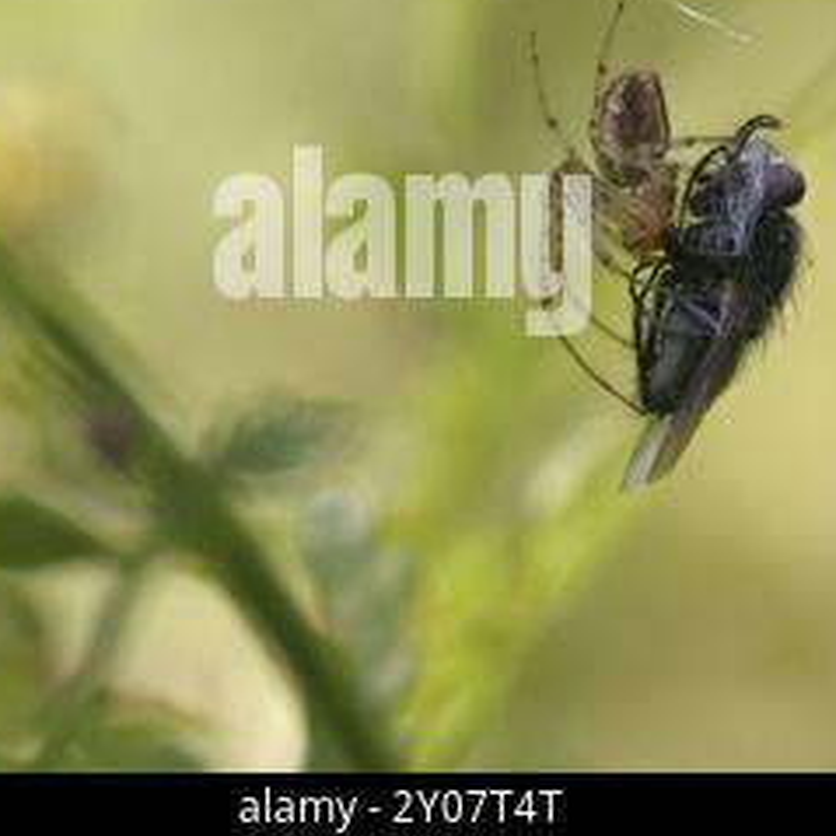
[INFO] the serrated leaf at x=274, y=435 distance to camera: 13 cm
